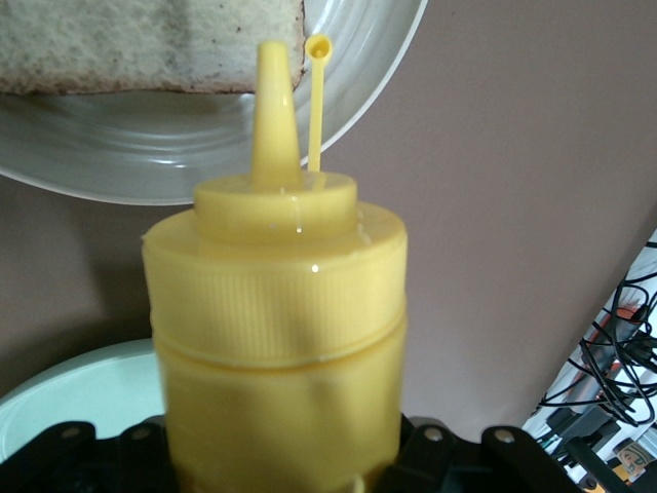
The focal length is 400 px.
<question>How much extra depth does the point at (631, 19) have over the point at (314, 232)?</question>
<answer>16.0 cm</answer>
<question>Estimate the distance between the camera and the point at (489, 28).</question>
<answer>20.6 cm</answer>
<question>distance between the point at (489, 28) and the point at (474, 46)?</question>
<answer>1.1 cm</answer>
<question>Checking: how far is the point at (314, 232) from the point at (631, 19)?</question>
<answer>28.2 cm</answer>
<question>Tell me the distance from the camera to the point at (450, 52).</question>
<answer>20.5 cm</answer>
